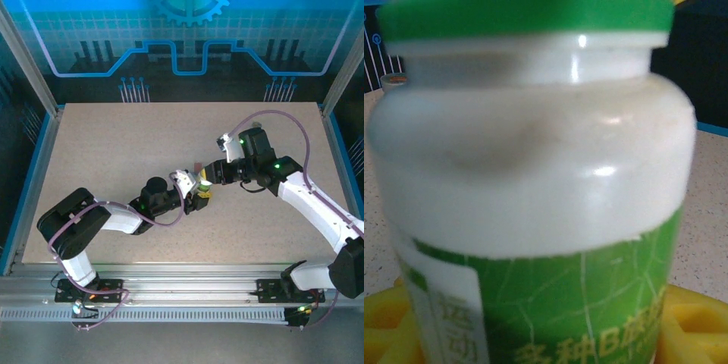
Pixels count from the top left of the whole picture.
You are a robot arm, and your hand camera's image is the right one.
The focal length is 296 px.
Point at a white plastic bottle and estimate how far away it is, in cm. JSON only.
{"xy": [524, 174], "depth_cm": 4.2}
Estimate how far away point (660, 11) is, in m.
0.047
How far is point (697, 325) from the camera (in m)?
0.071
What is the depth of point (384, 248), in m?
0.264
